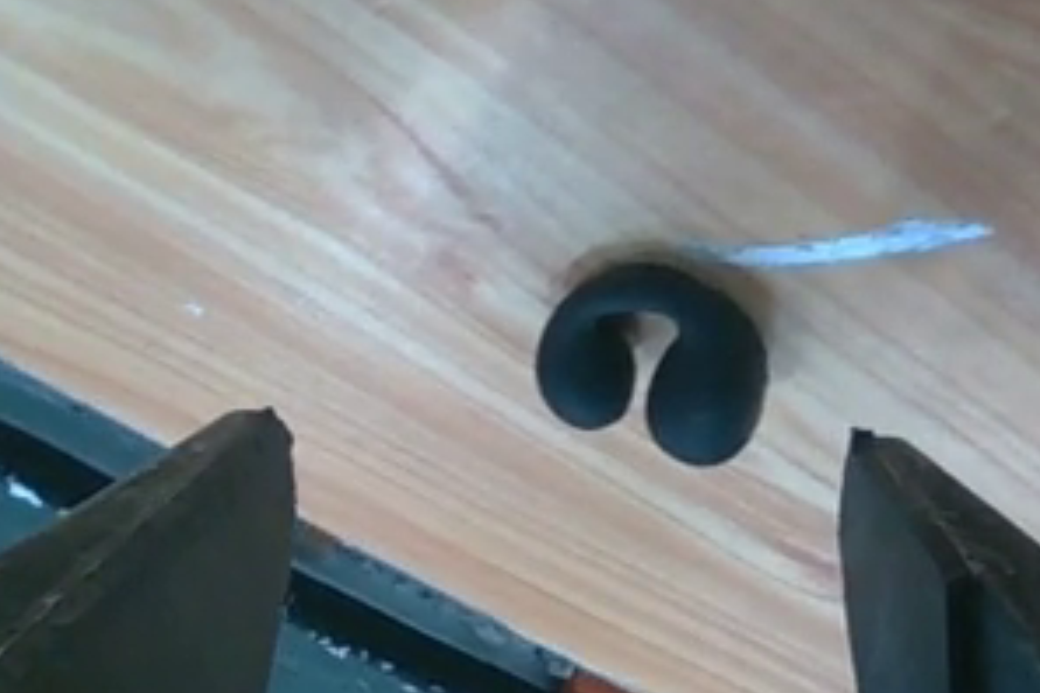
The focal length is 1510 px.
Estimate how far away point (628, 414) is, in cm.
19.2
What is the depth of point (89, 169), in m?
0.180
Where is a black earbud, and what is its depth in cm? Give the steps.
Position in the image: (712, 369)
Opposite edges: (550, 321), (762, 392)
Size in the image = sqrt((762 - 550)^2 + (392 - 321)^2) = 224 px
Physical size ≈ 2.5 cm
Distance = focal length * physical size / size in the image = 1510 * 2.5 / 224 = 16.9 cm
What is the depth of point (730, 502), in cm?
20.2
